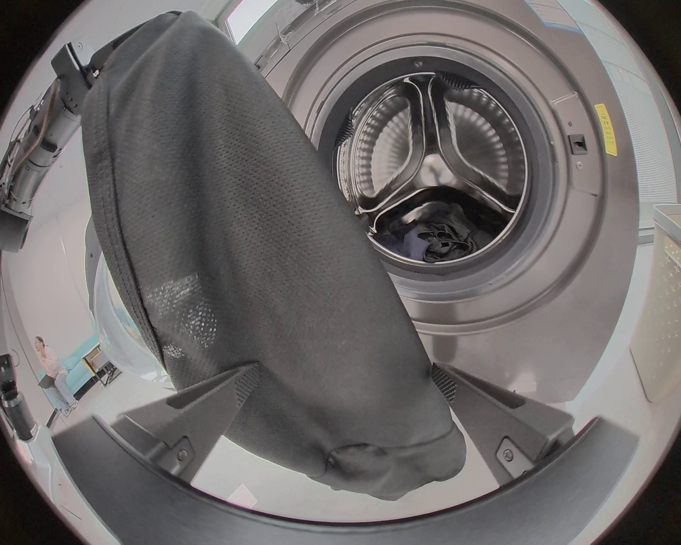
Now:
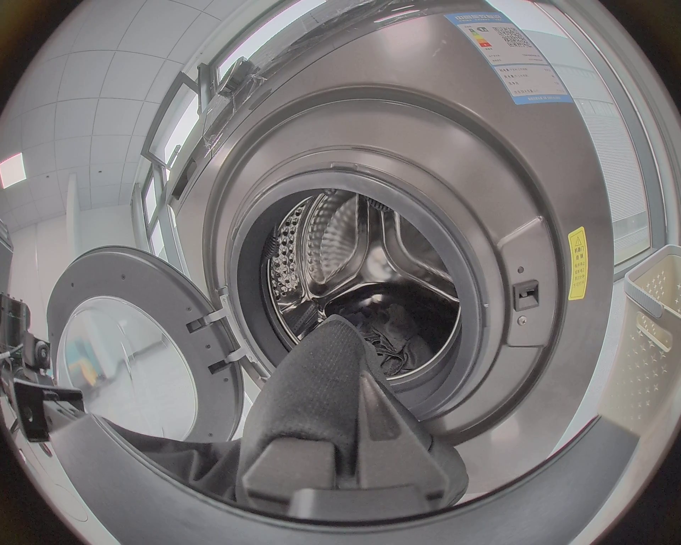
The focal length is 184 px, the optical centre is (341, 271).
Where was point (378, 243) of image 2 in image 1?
[434, 149]
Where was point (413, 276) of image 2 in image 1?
[468, 181]
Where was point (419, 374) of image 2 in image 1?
[490, 248]
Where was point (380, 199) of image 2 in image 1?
[467, 64]
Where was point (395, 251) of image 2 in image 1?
[451, 156]
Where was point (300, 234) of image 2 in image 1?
[350, 147]
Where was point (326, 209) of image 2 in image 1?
[377, 121]
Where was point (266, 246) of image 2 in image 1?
[342, 127]
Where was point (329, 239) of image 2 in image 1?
[381, 151]
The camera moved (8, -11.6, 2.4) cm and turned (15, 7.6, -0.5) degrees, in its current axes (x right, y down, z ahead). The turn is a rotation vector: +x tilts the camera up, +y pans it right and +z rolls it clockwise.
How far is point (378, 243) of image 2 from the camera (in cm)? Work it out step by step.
Match in image 1: (434, 149)
Lens distortion: too large to triangulate
Depth by eye ≈ 42.3 cm
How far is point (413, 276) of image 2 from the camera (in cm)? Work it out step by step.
Match in image 1: (468, 181)
Lens distortion: too large to triangulate
Depth by eye ≈ 41.5 cm
